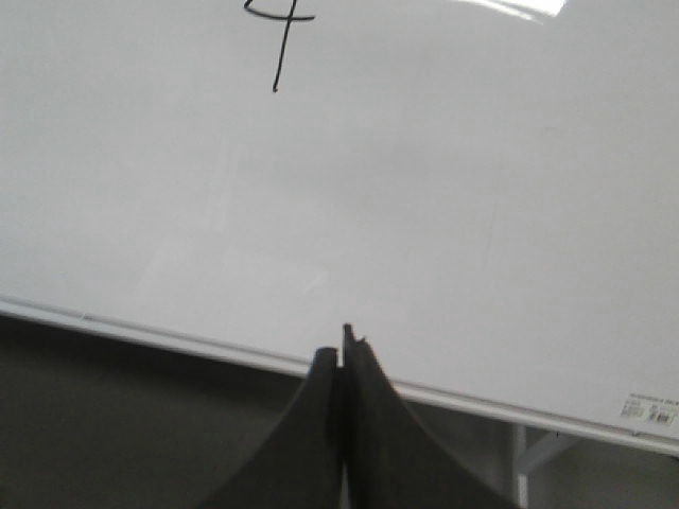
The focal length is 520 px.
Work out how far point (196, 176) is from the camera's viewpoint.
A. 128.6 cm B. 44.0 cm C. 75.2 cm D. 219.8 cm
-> B. 44.0 cm
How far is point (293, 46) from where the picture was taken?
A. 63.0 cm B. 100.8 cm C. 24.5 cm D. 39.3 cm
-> D. 39.3 cm
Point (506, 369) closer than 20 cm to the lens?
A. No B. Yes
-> A. No
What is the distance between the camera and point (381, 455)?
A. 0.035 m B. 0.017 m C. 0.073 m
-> C. 0.073 m
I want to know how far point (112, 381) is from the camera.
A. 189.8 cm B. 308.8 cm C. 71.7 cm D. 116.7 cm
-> D. 116.7 cm
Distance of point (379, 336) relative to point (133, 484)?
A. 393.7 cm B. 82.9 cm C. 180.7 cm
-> B. 82.9 cm
